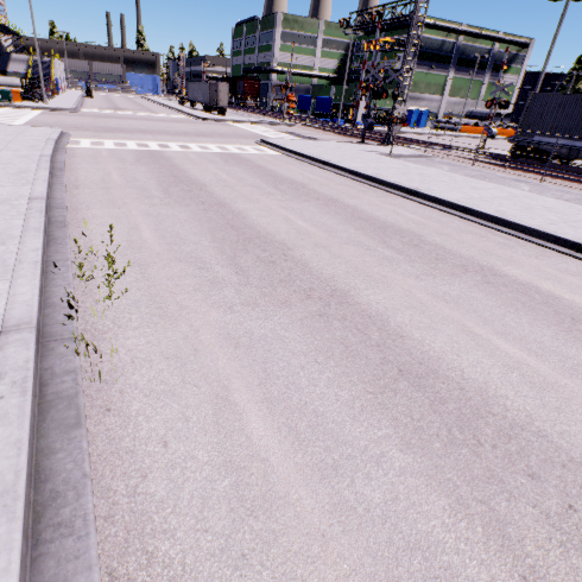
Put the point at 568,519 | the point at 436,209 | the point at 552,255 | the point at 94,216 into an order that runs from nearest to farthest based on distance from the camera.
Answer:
1. the point at 568,519
2. the point at 94,216
3. the point at 552,255
4. the point at 436,209

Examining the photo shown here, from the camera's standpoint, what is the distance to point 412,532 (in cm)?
293

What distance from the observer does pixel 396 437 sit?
3.73 meters

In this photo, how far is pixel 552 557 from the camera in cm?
293

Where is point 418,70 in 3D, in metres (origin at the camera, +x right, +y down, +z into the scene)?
(19.66, -34.38, 59.82)

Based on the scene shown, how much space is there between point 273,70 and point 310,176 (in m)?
59.0

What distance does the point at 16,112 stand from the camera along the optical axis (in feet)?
89.8

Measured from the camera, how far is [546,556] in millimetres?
2931

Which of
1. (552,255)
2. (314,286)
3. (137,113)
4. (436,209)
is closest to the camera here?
(314,286)

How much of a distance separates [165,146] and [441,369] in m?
18.5

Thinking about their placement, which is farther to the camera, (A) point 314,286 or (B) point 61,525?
(A) point 314,286

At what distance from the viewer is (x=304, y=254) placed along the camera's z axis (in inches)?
302

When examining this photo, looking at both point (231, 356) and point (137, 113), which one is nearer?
point (231, 356)

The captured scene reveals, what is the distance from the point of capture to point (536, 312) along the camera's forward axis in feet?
21.4

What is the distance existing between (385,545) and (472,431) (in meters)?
1.64

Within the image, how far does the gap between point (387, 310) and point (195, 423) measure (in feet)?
11.6

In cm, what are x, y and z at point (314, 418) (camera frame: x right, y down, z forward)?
(22, 125, 380)

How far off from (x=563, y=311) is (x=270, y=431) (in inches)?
226

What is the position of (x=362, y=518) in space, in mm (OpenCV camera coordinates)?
(534, 1722, 2972)

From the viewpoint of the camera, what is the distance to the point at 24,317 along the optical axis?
416 cm

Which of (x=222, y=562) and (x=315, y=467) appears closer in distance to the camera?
(x=222, y=562)

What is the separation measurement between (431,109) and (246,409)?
7202 cm

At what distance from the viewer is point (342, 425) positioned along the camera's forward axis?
3.77 meters
